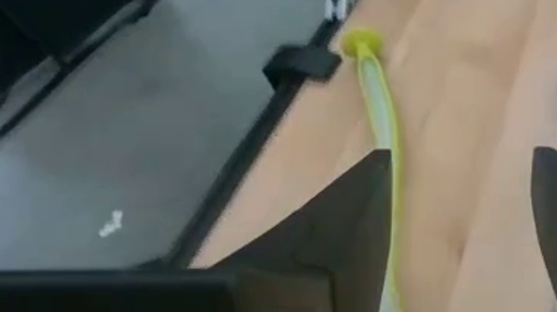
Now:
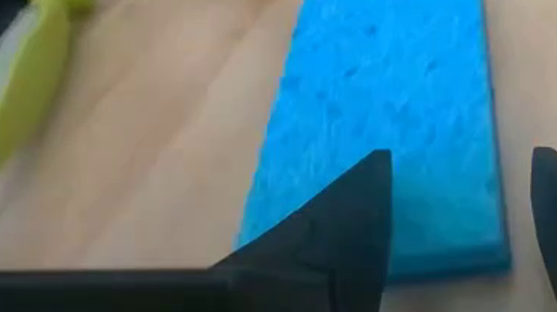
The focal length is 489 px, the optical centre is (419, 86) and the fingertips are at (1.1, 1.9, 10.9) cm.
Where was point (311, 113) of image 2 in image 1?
out of view
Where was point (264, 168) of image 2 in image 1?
out of view
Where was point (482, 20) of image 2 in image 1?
out of view
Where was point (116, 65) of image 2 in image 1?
[424, 97]
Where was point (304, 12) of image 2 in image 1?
out of view
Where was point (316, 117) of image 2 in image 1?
out of view
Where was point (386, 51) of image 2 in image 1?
out of view
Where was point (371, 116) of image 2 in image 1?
out of view
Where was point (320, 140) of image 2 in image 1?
out of view
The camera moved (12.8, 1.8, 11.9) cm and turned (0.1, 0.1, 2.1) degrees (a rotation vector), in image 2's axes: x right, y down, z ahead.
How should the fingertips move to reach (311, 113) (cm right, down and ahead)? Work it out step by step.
Match in image 1: out of view, so can't triangulate
Depth by eye ~ 13.3 cm
Right of the camera = (x - centre x) * depth / focal length = (311 - 419) * 13.3 / 489 = -2.9 cm
Down from the camera = (y - centre y) * depth / focal length = (113 - 86) * 13.3 / 489 = 0.7 cm
From the fingertips = (right, down, depth) - fingertips = (-2.9, 0.7, 13.3) - (1.1, 1.9, 10.9) = (-4.0, -1.2, 2.4) cm
Between the fingers? no
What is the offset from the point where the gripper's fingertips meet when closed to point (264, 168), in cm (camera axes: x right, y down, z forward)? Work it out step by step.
Match in image 1: out of view, so can't triangulate
Depth by eye ~ 12.4 cm
Right of the camera = (x - centre x) * depth / focal length = (264 - 419) * 12.4 / 489 = -3.9 cm
Down from the camera = (y - centre y) * depth / focal length = (168 - 86) * 12.4 / 489 = 2.1 cm
From the fingertips = (right, down, depth) - fingertips = (-3.9, 2.1, 12.4) - (1.1, 1.9, 10.9) = (-5.0, 0.2, 1.5) cm
Between the fingers? maybe
